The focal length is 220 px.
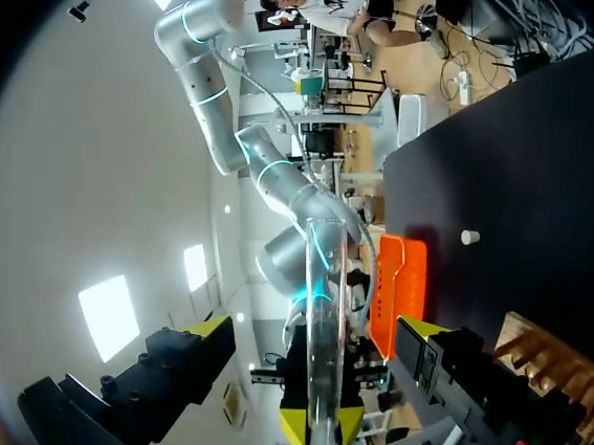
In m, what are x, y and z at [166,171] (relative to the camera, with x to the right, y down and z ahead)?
(-1.646, -0.665, 2.399)

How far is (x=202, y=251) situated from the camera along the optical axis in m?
3.252

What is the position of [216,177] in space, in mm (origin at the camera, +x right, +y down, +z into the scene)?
(-1505, -850, 3910)

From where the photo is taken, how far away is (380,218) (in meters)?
2.181

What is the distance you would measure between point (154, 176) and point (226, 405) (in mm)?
3772

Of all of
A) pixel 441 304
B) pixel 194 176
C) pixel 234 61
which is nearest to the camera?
pixel 441 304

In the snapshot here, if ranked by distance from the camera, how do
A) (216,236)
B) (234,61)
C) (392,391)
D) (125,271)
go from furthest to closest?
1. (234,61)
2. (216,236)
3. (392,391)
4. (125,271)

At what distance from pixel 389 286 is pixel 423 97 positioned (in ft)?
3.976

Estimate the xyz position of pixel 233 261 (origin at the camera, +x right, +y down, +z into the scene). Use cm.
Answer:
(-137.8, 81.6, 459.8)

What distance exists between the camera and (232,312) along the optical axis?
4.063 meters

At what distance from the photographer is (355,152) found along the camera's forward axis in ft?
12.197

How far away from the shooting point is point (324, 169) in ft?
6.970

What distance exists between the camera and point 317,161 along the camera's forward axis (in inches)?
180.45

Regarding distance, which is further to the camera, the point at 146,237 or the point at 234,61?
the point at 234,61

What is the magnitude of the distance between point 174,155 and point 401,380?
3.193m

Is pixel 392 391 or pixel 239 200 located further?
pixel 239 200

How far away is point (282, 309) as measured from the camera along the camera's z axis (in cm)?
546.1

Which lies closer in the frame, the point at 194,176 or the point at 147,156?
the point at 147,156

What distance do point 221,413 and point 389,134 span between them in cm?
461.1

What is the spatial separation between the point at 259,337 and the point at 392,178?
19.928 feet

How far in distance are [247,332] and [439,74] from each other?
227.15 inches

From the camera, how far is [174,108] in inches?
95.54

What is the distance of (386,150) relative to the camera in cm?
214.2
